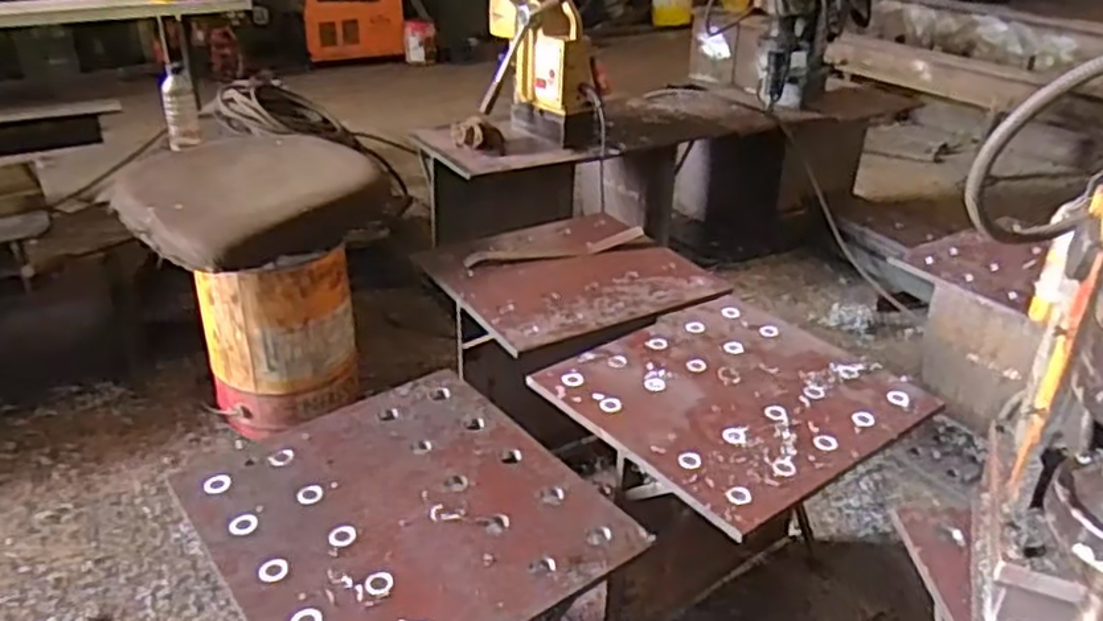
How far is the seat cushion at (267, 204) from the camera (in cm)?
148.5
